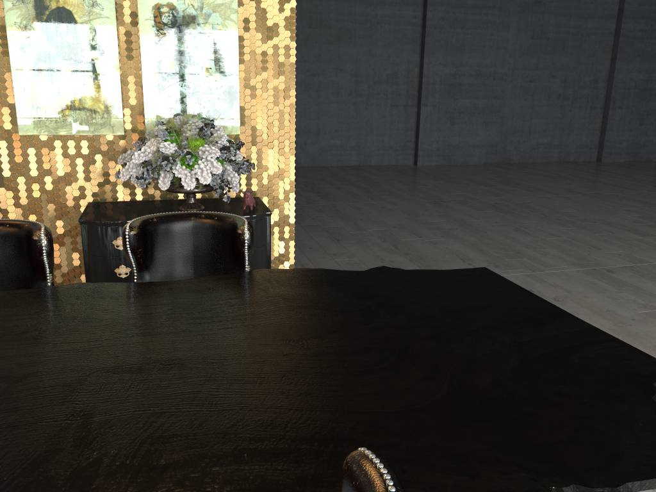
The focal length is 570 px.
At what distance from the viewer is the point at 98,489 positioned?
999mm

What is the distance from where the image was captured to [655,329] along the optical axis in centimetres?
402

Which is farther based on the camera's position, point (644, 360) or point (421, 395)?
point (644, 360)

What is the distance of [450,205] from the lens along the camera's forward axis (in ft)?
26.7

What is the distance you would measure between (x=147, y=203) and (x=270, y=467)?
353cm

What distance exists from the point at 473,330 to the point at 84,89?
11.5ft

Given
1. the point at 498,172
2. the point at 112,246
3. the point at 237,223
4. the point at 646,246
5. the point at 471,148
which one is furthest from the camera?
the point at 471,148

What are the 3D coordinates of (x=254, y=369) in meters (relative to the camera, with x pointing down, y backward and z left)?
(0.33, -1.43, 0.18)

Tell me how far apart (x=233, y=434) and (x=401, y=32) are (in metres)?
11.5

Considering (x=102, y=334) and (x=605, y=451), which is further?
(x=102, y=334)

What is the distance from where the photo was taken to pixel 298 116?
11396mm

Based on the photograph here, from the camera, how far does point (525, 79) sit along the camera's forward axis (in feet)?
41.3

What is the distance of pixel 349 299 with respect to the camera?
192cm

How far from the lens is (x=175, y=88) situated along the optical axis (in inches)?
167

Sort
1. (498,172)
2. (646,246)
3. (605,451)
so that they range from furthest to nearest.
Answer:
(498,172) > (646,246) > (605,451)

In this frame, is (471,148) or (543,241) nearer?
(543,241)

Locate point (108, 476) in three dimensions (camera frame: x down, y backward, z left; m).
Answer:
(0.43, -1.03, 0.40)

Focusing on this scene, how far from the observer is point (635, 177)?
37.0 feet

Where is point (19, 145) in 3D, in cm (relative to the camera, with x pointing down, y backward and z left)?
(-68, -409, 222)

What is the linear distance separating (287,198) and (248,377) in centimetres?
342

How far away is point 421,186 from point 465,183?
91 cm

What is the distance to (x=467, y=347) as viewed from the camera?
1579 millimetres

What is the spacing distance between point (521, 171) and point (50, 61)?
32.0ft
